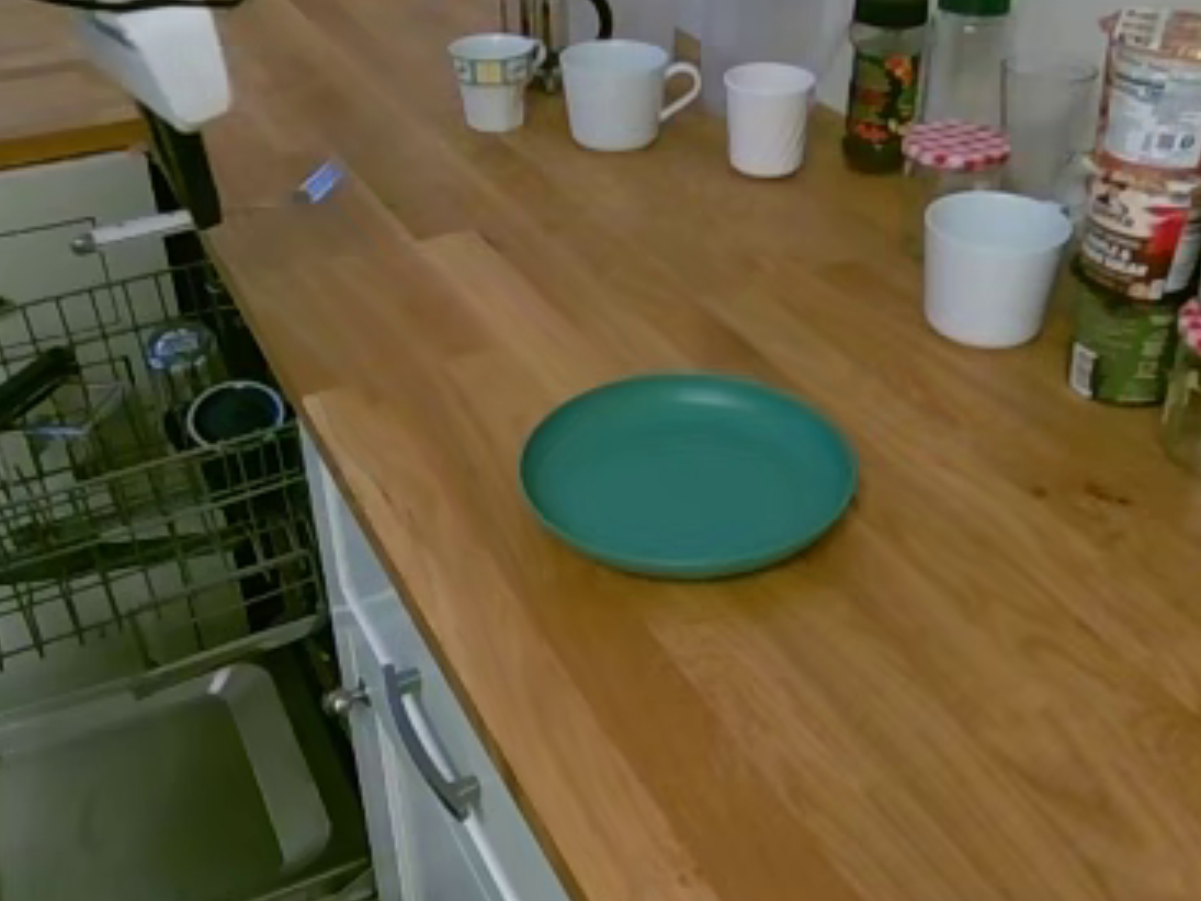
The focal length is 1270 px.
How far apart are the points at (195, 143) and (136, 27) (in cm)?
12.9
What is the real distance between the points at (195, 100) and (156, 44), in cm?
3.8
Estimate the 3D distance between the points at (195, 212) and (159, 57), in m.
0.160
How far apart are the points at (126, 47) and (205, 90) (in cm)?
6.5
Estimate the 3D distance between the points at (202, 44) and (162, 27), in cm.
2.3
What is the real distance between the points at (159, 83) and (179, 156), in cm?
11.1
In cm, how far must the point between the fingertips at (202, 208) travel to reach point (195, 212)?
1.4
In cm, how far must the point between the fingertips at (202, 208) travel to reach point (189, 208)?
1.8
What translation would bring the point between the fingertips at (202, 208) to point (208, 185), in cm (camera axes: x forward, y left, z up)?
-1.9, -1.1, 1.3
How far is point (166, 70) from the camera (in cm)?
73.6
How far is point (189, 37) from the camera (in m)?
0.738
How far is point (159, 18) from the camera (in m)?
0.728
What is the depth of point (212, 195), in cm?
87.5
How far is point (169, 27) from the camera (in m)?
0.730
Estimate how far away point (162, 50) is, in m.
0.732
